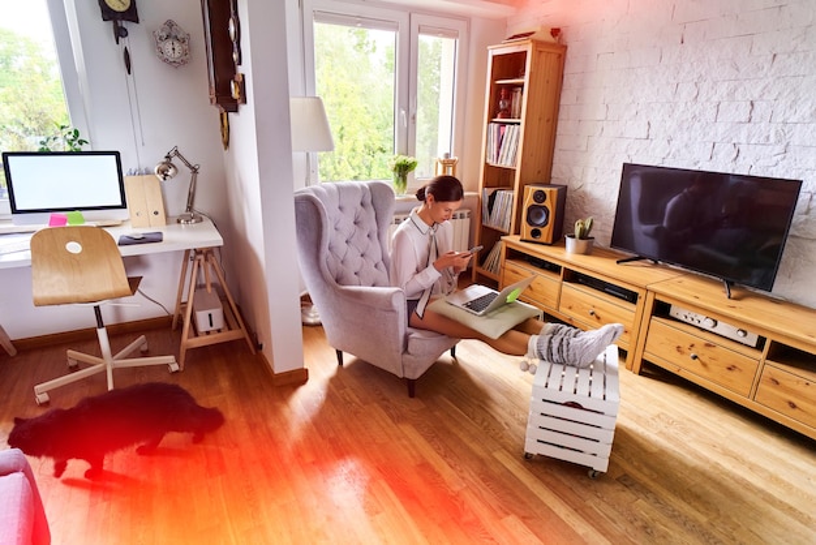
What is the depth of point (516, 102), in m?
3.25
